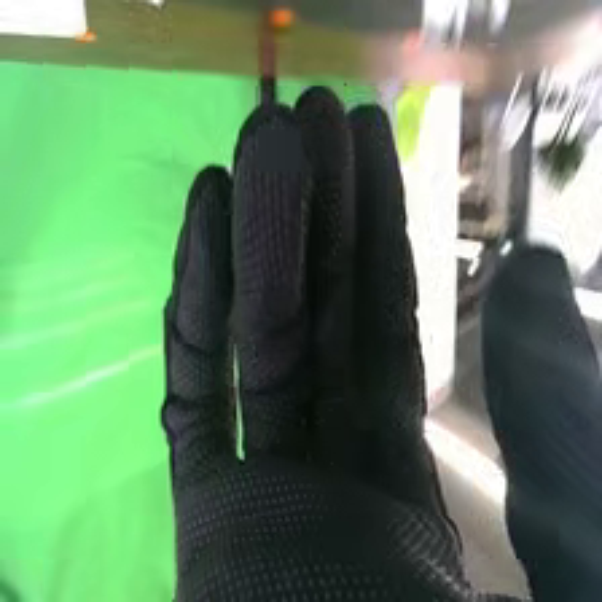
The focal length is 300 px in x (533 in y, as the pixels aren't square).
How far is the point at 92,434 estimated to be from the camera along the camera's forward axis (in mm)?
928

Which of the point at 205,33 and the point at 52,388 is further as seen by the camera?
the point at 52,388

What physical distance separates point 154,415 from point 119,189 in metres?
0.435

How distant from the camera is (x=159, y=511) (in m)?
1.085

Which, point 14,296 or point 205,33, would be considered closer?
point 205,33

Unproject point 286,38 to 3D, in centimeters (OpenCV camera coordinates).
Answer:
(-1.4, -11.7, 24.2)

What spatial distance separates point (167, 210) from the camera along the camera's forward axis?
3.342 ft

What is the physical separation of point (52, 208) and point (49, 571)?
593mm

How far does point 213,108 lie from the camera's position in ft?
3.573

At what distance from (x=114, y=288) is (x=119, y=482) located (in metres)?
0.359

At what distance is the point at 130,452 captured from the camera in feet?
3.287

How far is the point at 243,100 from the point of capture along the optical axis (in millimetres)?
1162

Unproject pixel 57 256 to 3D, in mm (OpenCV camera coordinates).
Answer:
(-699, -68, 854)

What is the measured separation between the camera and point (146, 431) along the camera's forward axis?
1.031 meters

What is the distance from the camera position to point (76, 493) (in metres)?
0.909

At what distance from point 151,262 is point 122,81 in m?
0.317

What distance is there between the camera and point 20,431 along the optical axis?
82.9cm

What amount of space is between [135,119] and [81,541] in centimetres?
75.2

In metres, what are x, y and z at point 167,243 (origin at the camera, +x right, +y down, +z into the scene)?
(-0.462, -0.107, 1.027)

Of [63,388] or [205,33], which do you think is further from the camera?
[63,388]

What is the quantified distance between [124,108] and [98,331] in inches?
15.43
